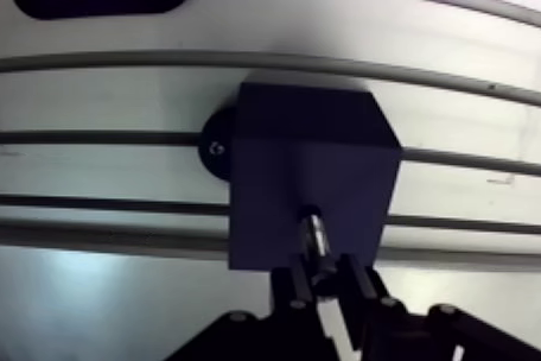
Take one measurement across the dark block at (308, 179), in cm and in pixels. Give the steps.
Real span: about 7.2 cm
Edge pixels: (231, 175), (392, 185)
Span in the image = sqrt((392 - 231)^2 + (185 - 175)^2) = 161 px
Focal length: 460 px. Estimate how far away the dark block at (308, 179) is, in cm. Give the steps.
Depth = focal length * real span / span in the image = 460 * 7.2 / 161 = 20.6 cm
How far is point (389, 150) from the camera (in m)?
0.19
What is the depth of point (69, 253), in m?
0.31
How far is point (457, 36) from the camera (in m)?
0.21
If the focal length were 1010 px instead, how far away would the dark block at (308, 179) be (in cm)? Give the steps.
Depth = focal length * real span / span in the image = 1010 * 7.2 / 161 = 45.2 cm
